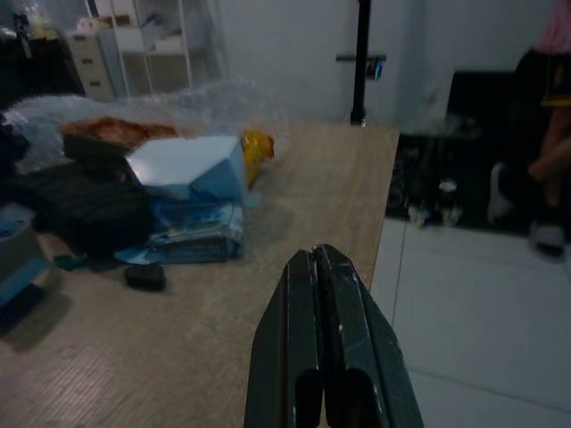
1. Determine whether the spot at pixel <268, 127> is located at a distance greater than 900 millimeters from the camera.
no
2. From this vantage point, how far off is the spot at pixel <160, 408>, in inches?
8.0 inches
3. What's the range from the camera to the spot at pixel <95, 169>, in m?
0.409 meters
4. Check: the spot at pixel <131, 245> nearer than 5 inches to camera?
no
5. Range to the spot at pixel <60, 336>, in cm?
25.2 centimeters
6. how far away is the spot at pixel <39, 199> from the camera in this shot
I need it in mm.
352 millimeters
